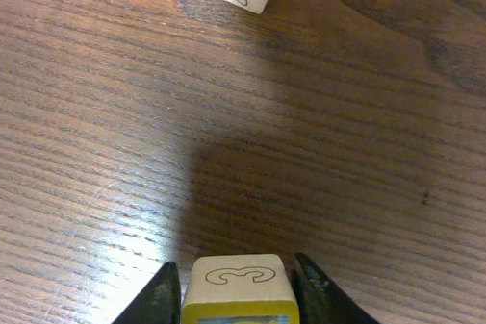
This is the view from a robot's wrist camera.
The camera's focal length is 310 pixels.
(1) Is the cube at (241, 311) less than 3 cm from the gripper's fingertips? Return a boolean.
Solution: True
